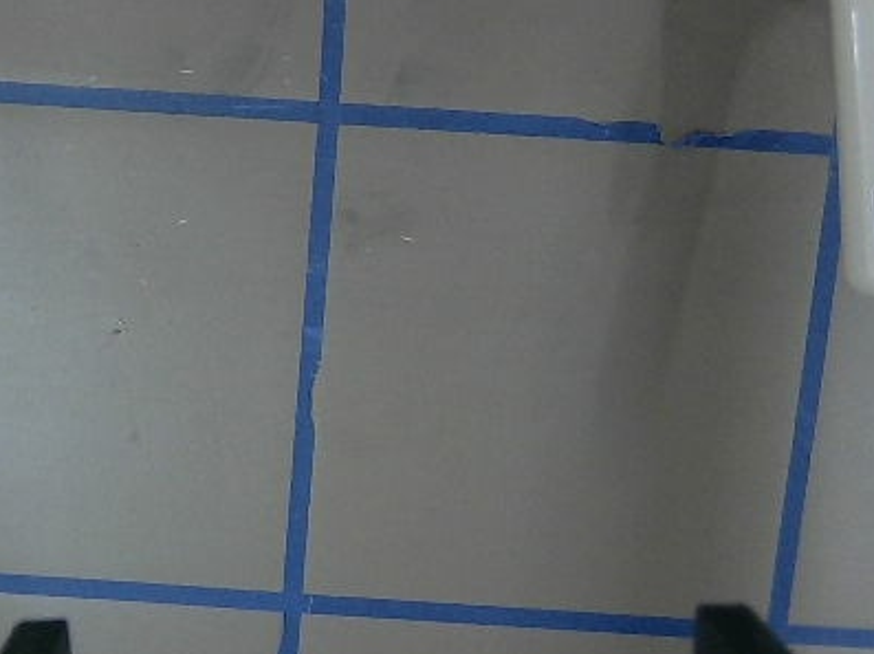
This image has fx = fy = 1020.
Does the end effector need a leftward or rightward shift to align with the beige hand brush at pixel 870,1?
right
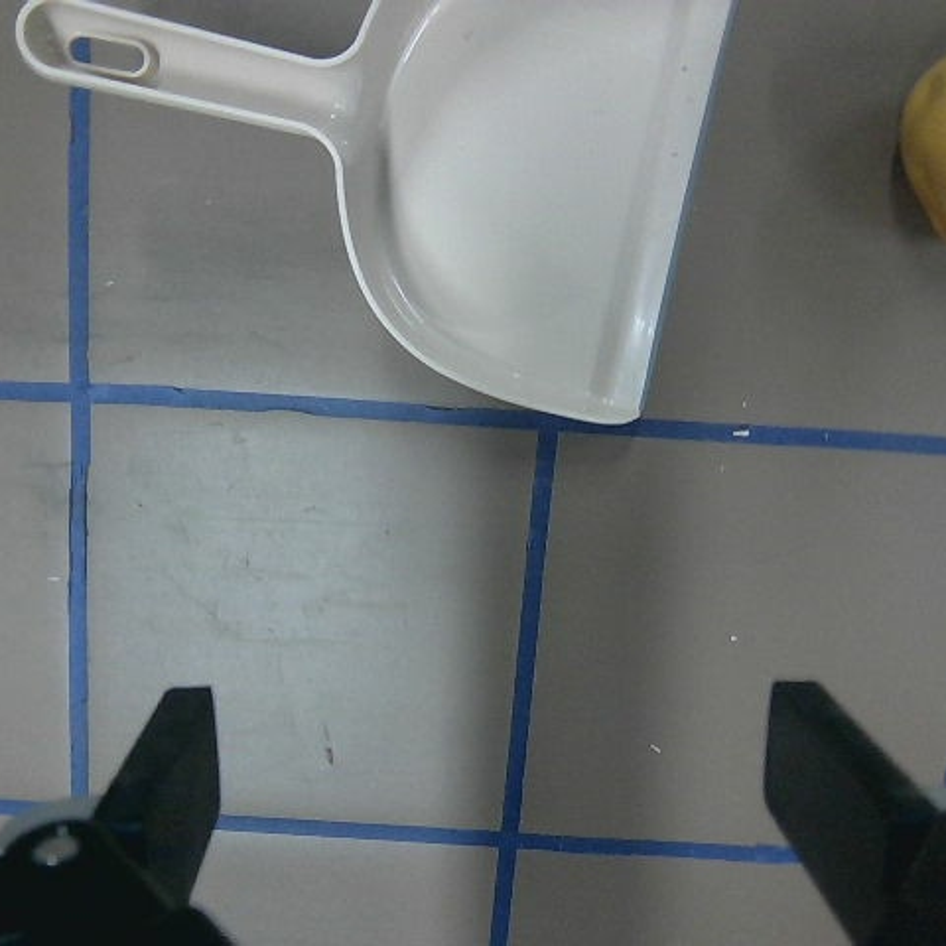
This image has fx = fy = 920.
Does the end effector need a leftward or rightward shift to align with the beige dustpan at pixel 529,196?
right
